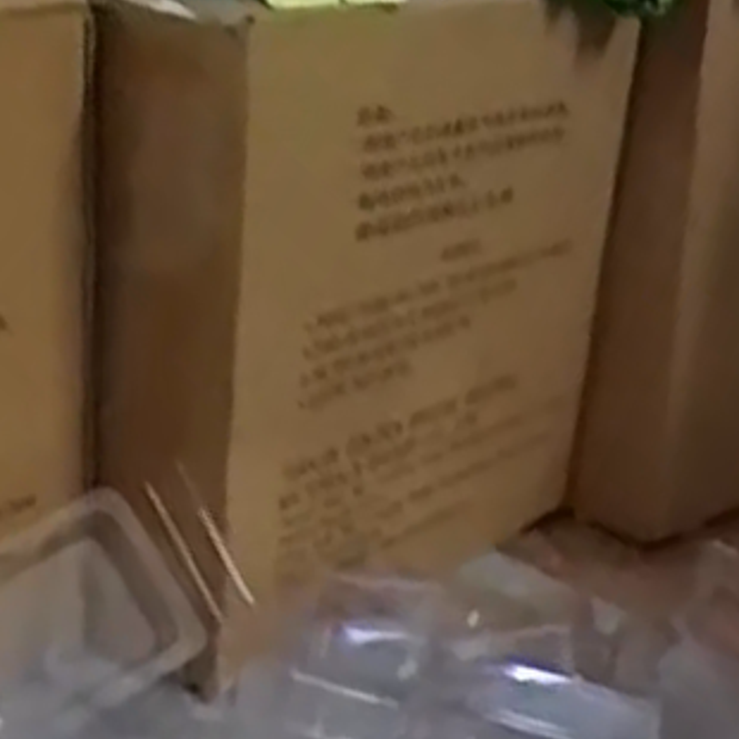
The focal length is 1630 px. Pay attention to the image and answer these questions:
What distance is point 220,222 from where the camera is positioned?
58.7 cm

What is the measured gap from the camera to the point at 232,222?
58.9 cm

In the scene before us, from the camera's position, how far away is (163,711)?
62.3 cm

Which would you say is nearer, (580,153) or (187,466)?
(187,466)

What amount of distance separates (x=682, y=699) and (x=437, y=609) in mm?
122

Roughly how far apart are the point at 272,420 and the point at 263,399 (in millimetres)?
12

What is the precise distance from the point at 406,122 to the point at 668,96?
0.190 meters

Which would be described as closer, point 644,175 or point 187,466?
point 187,466

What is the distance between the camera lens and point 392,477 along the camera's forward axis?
727mm

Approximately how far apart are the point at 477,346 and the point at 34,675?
24.7 cm

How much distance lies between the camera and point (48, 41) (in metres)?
0.588

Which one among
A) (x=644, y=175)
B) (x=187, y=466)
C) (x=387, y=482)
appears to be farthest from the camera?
(x=644, y=175)

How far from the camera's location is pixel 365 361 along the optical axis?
688 millimetres

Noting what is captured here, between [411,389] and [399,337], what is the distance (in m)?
0.030

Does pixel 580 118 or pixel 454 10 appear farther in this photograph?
pixel 580 118

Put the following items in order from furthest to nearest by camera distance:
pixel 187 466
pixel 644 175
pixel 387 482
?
pixel 644 175
pixel 387 482
pixel 187 466

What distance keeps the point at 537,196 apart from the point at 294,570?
211mm

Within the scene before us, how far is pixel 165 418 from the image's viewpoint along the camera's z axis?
0.642 metres

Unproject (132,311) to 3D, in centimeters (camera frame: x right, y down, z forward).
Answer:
(-9.3, -2.3, 64.3)

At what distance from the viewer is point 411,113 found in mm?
662

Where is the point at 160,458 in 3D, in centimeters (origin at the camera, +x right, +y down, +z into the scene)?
(-8.2, 3.5, 64.5)

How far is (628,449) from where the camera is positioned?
843 mm

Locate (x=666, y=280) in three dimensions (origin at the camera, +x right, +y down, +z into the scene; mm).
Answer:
(148, -44, 811)
